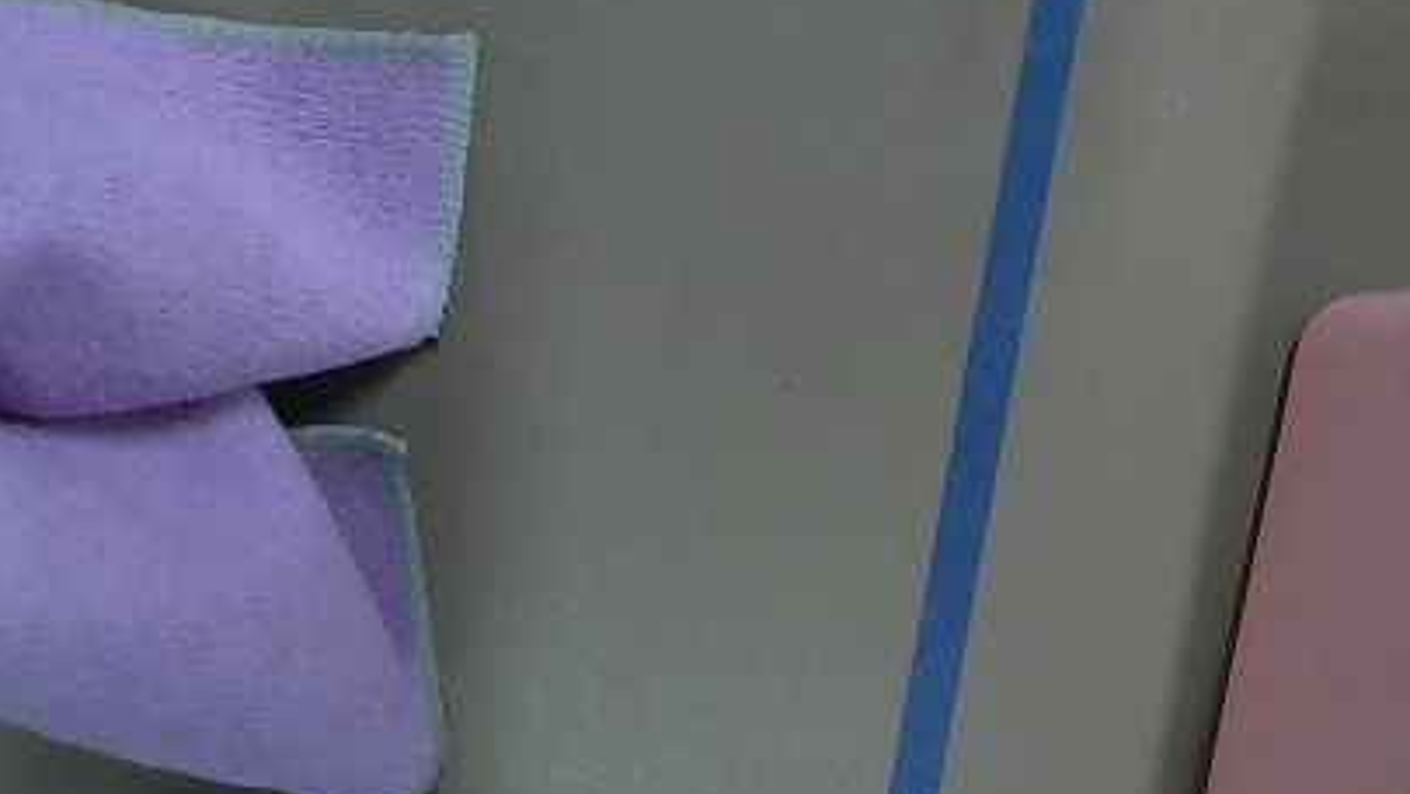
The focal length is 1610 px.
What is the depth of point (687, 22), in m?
0.33
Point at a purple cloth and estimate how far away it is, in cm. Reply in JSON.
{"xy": [50, 224], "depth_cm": 25.9}
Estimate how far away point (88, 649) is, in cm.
25.3
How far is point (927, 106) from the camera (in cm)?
32.8
